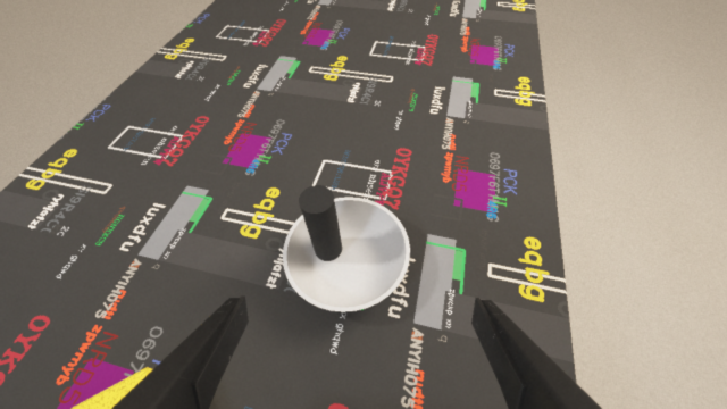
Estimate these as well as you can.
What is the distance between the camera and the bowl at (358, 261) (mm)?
271 mm

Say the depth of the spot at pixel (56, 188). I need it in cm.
33.1 cm

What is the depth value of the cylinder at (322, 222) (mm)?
220 mm

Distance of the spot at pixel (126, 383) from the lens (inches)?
7.7 in

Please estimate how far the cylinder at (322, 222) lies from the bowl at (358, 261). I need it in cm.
6.7 cm

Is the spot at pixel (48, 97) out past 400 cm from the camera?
nope

